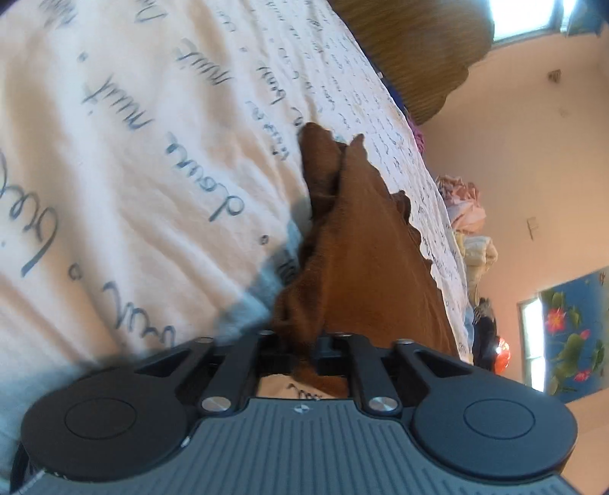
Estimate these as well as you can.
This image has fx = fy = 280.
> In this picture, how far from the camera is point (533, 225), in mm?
approx. 1764 millimetres
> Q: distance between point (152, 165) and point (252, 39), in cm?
approx. 16.8 centimetres
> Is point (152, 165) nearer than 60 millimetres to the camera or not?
nope
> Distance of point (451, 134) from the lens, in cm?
approx. 205.1 centimetres
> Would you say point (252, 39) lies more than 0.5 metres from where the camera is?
nope
